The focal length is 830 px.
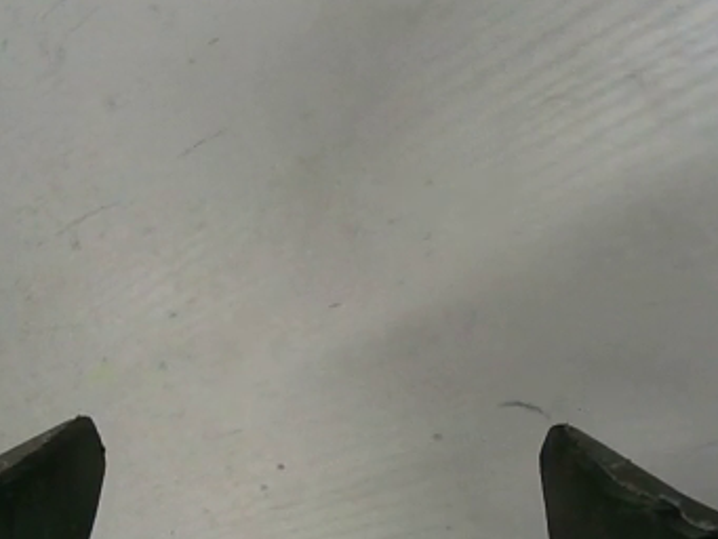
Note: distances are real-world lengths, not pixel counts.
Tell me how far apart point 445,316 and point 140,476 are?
0.13 metres

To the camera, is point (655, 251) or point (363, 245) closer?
point (655, 251)

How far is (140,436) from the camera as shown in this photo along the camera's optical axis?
0.27 m

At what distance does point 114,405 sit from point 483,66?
162 mm

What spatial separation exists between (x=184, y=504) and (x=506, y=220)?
145 millimetres

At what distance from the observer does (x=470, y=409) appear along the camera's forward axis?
21.5cm

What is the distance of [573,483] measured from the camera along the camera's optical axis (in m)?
0.13

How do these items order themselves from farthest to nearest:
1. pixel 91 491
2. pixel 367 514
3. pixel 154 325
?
pixel 154 325 → pixel 367 514 → pixel 91 491

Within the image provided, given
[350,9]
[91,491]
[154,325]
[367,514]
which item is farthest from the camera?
[154,325]

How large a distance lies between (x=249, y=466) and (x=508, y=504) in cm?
8.2

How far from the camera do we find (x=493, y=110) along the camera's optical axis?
19.9 centimetres

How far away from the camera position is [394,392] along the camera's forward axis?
224 mm

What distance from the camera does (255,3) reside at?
0.725ft

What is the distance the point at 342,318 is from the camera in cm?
22.7

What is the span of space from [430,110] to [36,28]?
0.13 metres

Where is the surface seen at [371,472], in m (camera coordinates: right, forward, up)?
(0.004, 0.232, -0.058)

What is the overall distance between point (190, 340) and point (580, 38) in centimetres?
14.0

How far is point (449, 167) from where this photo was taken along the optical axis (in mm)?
206

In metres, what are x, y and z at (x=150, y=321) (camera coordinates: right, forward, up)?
(-0.065, 0.258, -0.016)

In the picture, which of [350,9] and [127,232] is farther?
[127,232]

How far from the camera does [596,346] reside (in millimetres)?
197

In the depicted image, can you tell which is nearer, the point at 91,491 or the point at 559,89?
the point at 91,491

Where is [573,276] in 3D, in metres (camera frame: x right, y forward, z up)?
(0.051, 0.197, -0.002)
